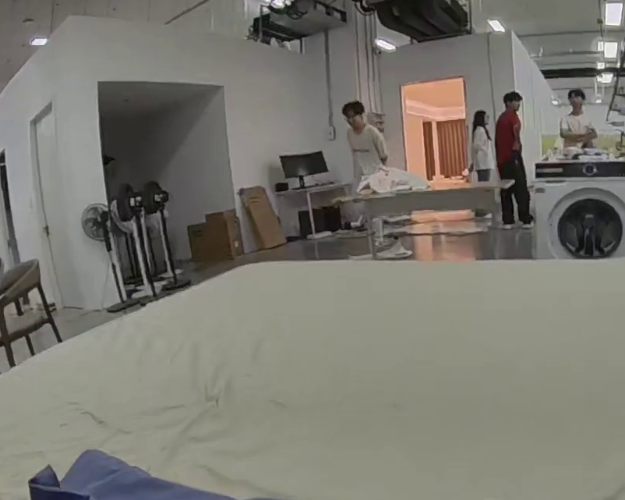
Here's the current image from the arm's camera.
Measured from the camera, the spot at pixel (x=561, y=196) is 201.8 centimeters away.
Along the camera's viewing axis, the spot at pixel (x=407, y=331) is 74.9 centimeters out.
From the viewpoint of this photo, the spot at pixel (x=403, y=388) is 55.1 centimeters away.
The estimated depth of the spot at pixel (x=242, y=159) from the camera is 640.7 centimeters.
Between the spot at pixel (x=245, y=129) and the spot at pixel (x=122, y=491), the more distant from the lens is the spot at pixel (x=245, y=129).
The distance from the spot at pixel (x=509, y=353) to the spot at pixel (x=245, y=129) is 629.3 centimeters.
